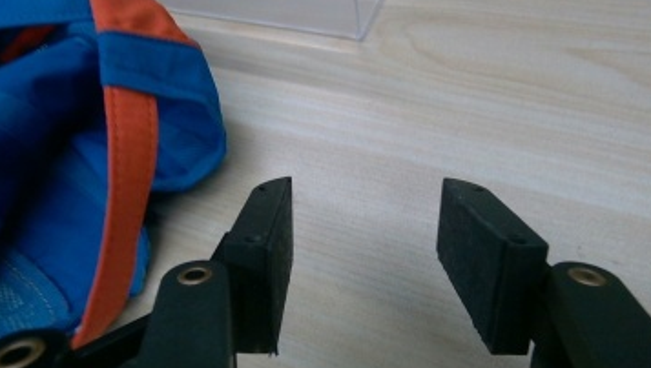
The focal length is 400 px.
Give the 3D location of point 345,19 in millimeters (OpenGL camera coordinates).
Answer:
(9, 72, -172)

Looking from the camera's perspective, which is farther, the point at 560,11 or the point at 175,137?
the point at 560,11

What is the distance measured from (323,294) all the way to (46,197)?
127 millimetres

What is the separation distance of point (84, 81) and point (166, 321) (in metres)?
0.145

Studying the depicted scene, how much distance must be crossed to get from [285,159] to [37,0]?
0.122 m

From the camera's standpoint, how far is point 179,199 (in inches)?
6.26

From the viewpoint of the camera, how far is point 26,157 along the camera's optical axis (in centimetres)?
15.6

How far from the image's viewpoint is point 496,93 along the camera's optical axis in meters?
0.155

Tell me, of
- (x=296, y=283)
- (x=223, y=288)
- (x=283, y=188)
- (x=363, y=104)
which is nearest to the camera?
(x=223, y=288)

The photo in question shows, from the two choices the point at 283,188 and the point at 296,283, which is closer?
the point at 283,188

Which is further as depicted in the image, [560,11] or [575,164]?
[560,11]

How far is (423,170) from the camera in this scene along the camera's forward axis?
14.5cm

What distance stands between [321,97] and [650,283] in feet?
0.428

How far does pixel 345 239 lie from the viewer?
0.451 feet

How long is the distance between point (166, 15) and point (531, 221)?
14.6 centimetres

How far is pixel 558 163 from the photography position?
137mm

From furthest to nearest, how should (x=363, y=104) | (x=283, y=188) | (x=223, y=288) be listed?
(x=363, y=104), (x=283, y=188), (x=223, y=288)

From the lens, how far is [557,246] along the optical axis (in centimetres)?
12.4

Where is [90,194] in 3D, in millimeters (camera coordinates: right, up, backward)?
(-98, -4, -166)

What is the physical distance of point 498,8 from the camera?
0.177 meters

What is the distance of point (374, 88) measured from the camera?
0.549 feet

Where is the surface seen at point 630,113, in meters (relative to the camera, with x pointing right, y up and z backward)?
(0.111, 0.026, -0.141)

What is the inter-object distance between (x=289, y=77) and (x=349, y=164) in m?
0.055
